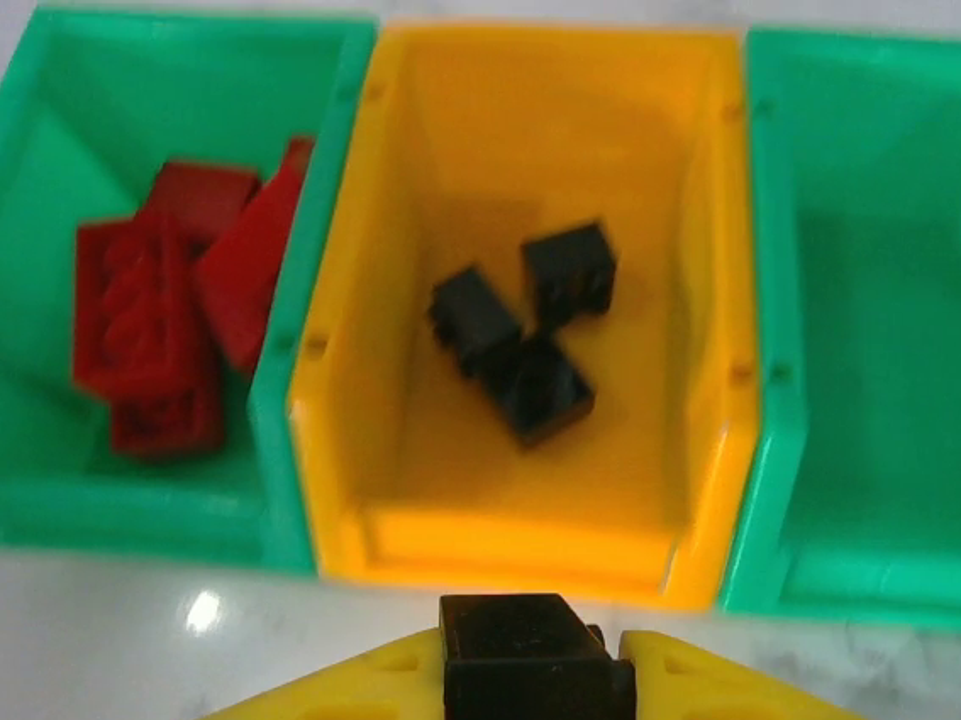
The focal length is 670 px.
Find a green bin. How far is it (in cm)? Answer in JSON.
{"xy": [914, 490], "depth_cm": 23.8}
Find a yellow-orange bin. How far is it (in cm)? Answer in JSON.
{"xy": [499, 136], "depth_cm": 25.4}
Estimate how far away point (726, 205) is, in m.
0.193
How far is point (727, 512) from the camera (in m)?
0.180
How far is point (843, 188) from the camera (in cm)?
26.6
